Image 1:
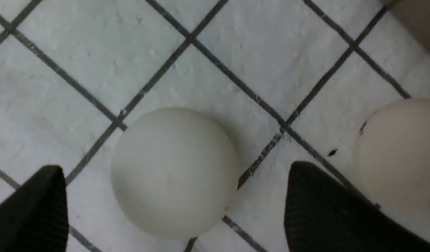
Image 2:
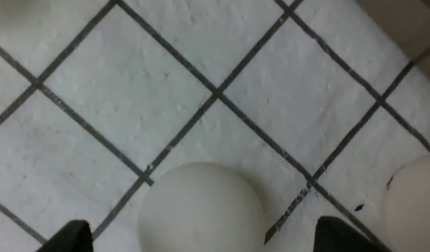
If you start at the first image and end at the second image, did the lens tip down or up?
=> Up.
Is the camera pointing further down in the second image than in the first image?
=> No.
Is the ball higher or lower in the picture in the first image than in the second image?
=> Higher.
